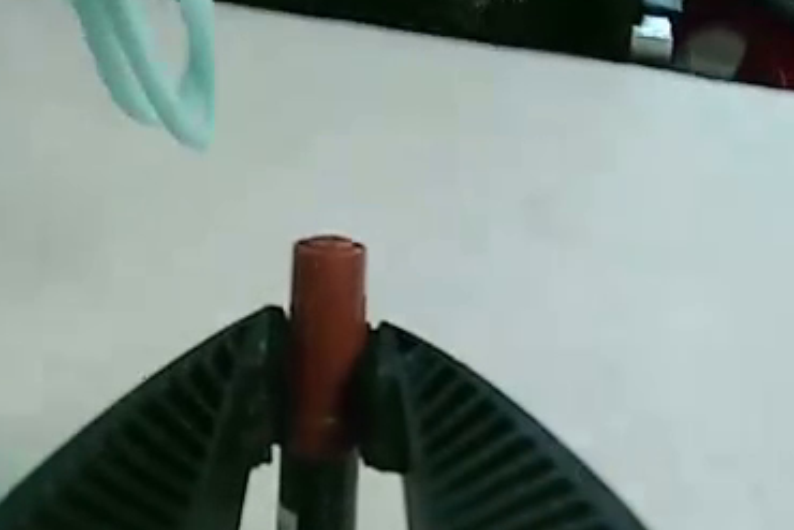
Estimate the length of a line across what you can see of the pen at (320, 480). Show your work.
Actual size ≈ 1.0 cm
Edge pixels: (282, 478), (355, 482)
Apparent size = sqrt((355 - 282)^2 + (482 - 478)^2) = 73 px
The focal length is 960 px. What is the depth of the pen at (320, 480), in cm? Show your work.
Depth = focal length * actual size / apparent size = 960 * 1.0 / 73 = 13.2 cm
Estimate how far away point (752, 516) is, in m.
0.265
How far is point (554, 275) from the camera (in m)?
0.325
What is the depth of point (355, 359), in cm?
13.0
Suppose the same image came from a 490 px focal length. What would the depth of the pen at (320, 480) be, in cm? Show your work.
Depth = focal length * actual size / apparent size = 490 * 1.0 / 73 = 6.7 cm
